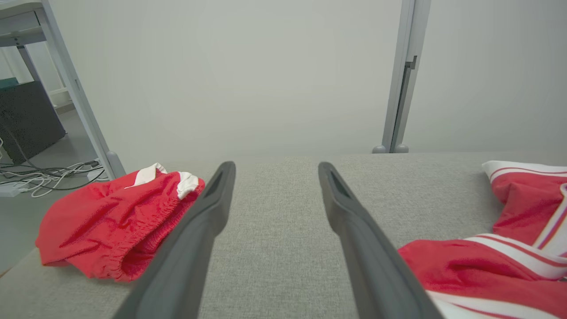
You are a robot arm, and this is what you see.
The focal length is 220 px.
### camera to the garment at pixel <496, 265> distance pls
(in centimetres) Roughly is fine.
Approx. 15 centimetres

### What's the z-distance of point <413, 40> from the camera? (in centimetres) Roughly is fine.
Approx. 55 centimetres

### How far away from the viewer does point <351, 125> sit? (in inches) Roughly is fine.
Approx. 26 inches

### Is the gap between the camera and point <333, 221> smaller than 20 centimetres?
Yes

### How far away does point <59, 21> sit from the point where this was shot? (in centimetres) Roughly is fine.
Approx. 59 centimetres

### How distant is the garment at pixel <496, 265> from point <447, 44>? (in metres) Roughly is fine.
Approx. 0.60 metres

